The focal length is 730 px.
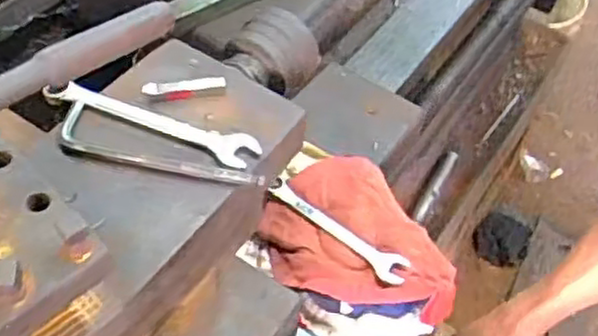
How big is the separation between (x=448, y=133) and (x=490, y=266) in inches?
16.51

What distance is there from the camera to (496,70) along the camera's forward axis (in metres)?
1.483

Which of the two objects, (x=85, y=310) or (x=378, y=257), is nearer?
(x=85, y=310)

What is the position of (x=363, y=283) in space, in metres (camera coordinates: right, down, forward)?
(0.054, 0.096, 0.610)

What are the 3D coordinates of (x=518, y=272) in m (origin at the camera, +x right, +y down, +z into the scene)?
(0.497, 0.236, 1.654)

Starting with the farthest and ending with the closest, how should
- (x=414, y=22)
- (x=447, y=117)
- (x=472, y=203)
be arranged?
(x=472, y=203) > (x=447, y=117) > (x=414, y=22)

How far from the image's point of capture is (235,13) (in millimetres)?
767

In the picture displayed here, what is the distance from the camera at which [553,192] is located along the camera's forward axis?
182.9 cm

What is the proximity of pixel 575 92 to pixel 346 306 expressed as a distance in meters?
1.741

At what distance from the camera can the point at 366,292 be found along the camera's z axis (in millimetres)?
606

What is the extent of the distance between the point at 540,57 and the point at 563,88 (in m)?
0.611

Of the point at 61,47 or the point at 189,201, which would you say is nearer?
the point at 61,47

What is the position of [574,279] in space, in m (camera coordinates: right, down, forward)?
(0.219, 0.089, 0.581)

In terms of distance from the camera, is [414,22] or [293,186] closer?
[293,186]

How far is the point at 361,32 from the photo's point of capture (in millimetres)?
924

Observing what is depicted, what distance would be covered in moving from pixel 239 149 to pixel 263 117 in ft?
0.135

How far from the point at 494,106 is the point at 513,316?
35.50 inches

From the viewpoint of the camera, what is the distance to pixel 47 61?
1.233 ft

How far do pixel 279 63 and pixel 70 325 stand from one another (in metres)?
0.270

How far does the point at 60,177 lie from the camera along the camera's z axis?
504mm

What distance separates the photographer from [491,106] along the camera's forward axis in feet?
4.797

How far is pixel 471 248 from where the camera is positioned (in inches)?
66.24

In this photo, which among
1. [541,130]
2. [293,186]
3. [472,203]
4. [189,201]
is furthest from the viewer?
[541,130]
